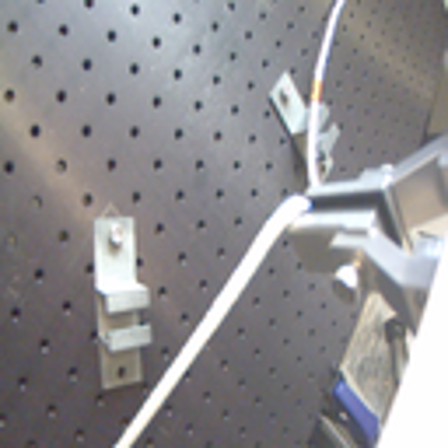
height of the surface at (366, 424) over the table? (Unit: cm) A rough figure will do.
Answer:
roughly 4 cm
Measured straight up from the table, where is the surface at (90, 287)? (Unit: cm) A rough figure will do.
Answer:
roughly 0 cm
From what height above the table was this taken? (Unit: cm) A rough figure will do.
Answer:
roughly 24 cm
